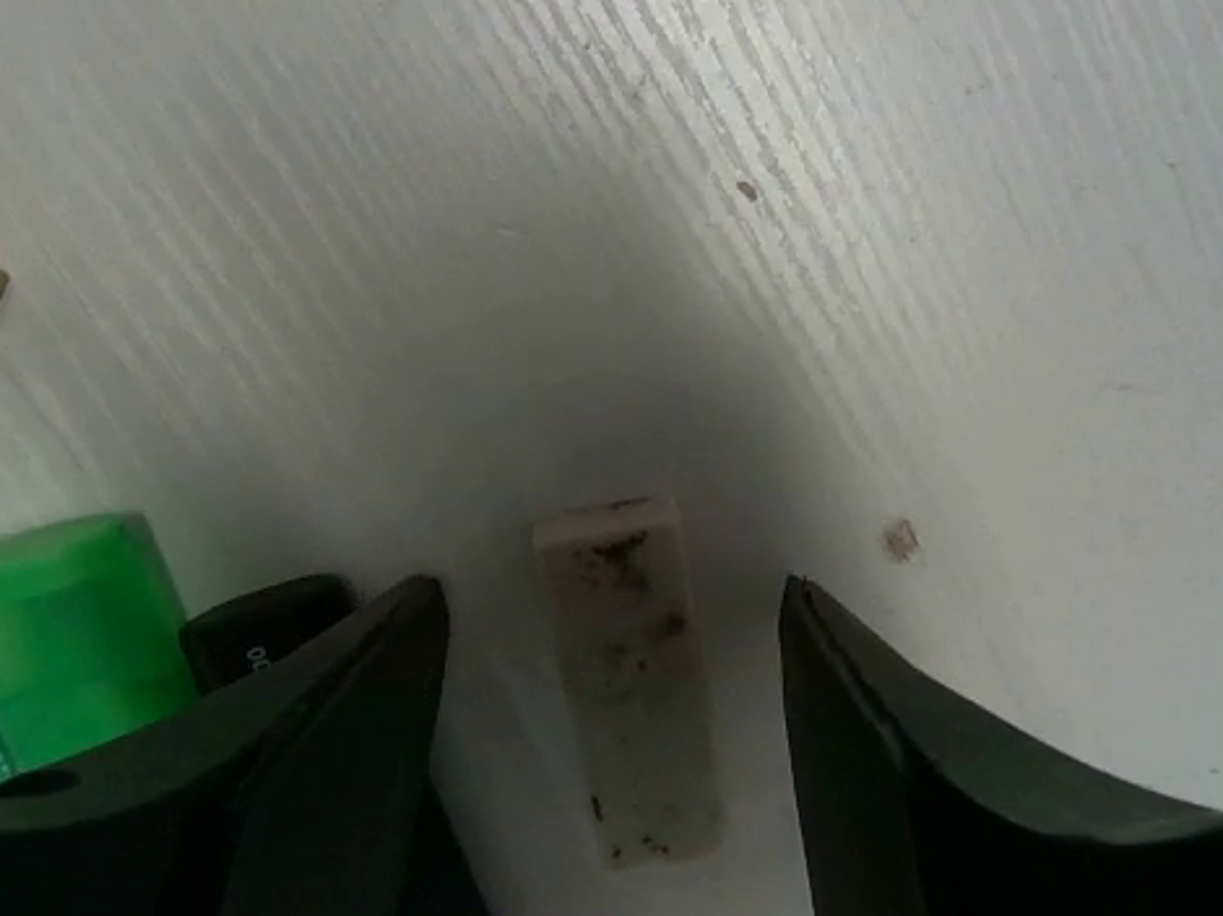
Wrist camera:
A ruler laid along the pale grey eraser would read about 54 mm.
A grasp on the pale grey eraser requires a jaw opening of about 19 mm.
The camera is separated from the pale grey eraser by 139 mm.
